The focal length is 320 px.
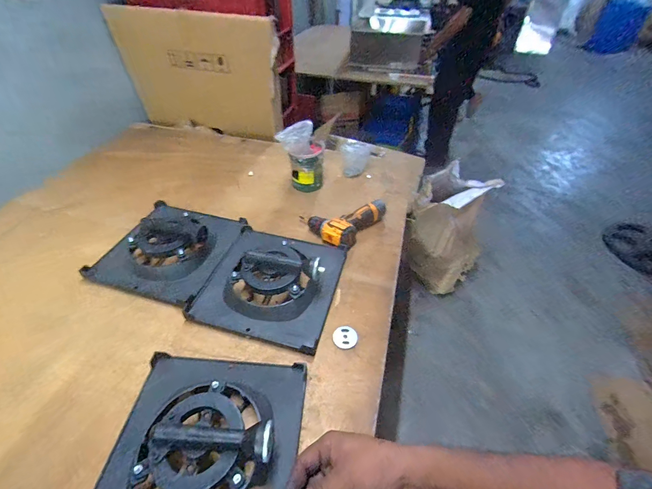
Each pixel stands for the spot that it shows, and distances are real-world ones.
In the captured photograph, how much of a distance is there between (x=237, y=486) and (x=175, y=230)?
552 millimetres

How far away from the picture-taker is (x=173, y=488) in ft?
1.425

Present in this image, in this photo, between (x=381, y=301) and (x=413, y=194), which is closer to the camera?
(x=381, y=301)

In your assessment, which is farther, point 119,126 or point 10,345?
point 119,126

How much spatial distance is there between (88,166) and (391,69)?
169.2cm

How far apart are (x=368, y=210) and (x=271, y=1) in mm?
1012

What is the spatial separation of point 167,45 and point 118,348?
45.28 inches

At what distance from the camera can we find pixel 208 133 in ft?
4.271

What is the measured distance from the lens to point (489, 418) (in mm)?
1339

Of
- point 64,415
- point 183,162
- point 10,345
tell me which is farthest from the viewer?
point 183,162

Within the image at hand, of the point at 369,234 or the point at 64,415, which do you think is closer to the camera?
the point at 64,415

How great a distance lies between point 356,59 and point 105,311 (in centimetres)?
197.9

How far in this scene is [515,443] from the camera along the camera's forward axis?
1299 millimetres

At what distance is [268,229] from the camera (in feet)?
2.885

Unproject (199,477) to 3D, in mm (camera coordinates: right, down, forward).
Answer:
(-179, 329, 445)

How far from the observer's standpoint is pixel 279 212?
36.40 inches

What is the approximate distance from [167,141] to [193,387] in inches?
41.21

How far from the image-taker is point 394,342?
1509 millimetres

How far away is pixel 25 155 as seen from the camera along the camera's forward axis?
3.427 feet

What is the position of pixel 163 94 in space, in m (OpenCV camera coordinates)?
(-0.674, -0.622, 1.308)

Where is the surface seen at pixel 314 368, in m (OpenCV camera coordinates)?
(-0.022, 0.240, 0.609)

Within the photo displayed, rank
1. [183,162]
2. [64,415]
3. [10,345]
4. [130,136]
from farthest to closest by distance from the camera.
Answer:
[130,136] → [183,162] → [10,345] → [64,415]

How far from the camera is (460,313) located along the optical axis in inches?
67.27
